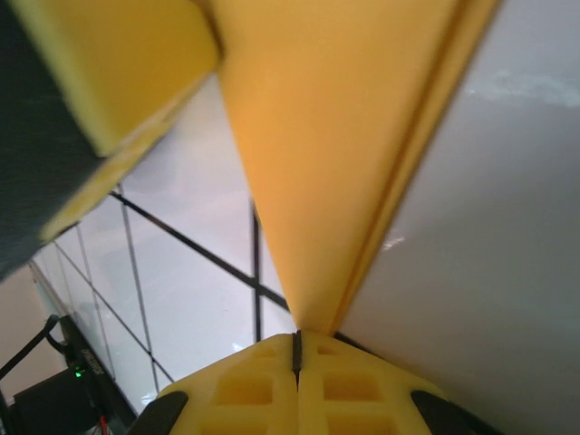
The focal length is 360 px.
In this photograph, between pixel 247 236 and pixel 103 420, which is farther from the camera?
pixel 103 420

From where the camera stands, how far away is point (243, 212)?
0.337ft

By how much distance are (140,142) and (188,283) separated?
0.072 metres

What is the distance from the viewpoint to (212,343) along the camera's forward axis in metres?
0.144

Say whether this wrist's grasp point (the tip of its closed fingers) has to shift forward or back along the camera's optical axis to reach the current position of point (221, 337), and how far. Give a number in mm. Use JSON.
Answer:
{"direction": "forward", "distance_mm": 44}

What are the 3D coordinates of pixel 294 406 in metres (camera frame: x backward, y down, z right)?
(-0.059, 0.031, 0.001)

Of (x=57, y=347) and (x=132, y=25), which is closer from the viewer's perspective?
(x=132, y=25)

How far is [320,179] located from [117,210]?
14.1cm

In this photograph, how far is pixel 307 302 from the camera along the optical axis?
93mm

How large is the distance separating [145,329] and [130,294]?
0.022 m

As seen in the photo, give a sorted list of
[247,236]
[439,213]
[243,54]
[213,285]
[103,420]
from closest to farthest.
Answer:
[439,213]
[243,54]
[247,236]
[213,285]
[103,420]

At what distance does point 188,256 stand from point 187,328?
0.042 m

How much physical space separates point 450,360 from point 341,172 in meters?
0.042

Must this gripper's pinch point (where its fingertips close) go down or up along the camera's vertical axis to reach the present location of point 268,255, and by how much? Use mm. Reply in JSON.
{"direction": "up", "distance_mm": 25}

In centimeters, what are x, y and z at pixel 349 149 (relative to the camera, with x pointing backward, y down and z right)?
(-7.1, -1.4, 1.2)

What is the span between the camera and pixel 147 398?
10.01 inches

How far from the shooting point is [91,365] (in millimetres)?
347

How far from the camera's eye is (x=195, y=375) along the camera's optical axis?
0.227ft

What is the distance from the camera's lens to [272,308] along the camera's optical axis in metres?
0.106

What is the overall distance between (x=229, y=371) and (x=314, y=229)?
3.5 cm

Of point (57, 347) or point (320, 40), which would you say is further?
point (57, 347)

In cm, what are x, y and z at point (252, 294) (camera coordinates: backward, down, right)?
(-11.2, 2.3, -1.2)

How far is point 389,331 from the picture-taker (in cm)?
7.6

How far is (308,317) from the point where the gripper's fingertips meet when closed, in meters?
0.010

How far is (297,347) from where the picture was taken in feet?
0.263

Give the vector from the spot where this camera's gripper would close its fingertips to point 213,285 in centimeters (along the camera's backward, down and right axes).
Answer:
(-3.6, -1.1, -3.0)

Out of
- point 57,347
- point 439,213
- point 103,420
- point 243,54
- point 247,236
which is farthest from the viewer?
point 57,347
